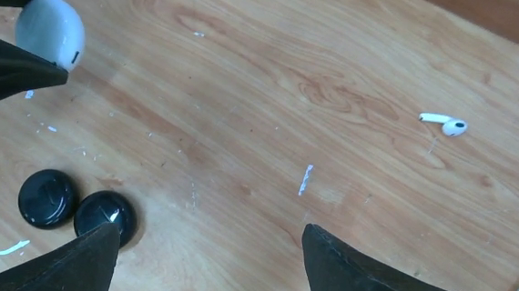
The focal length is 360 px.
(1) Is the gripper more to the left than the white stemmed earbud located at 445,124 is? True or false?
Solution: True.
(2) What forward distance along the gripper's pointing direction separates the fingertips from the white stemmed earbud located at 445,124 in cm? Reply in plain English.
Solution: 12.9cm ahead.
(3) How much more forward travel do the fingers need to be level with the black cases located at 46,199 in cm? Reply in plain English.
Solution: It's 8.9cm.
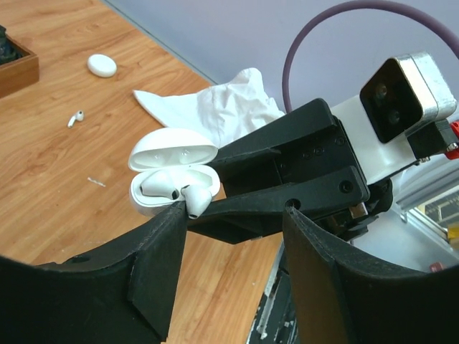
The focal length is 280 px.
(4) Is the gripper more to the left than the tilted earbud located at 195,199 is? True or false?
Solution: False.
